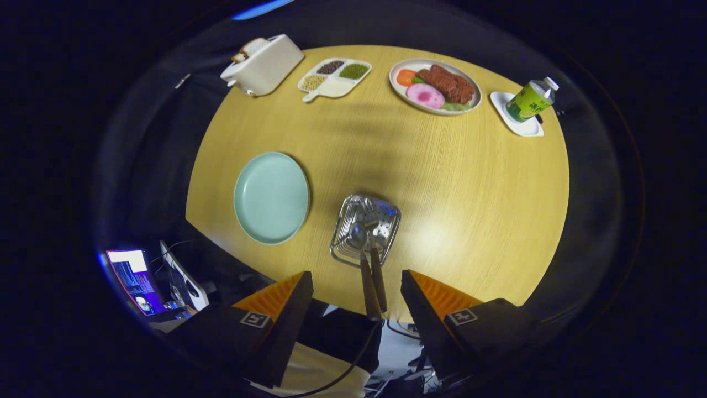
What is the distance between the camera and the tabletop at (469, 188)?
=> 278 mm
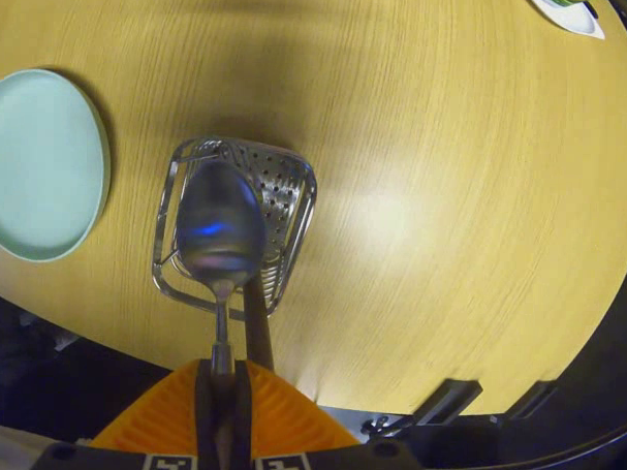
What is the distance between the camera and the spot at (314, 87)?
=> 233 mm
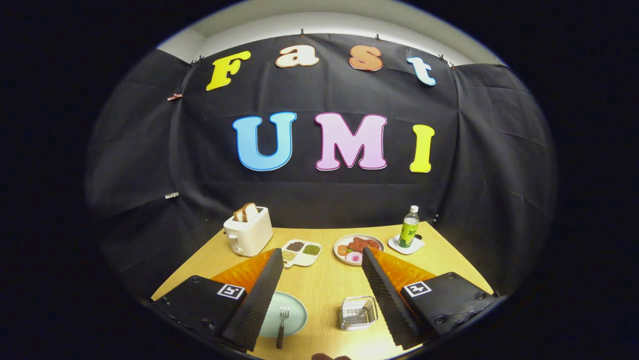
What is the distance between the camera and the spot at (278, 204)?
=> 830 mm
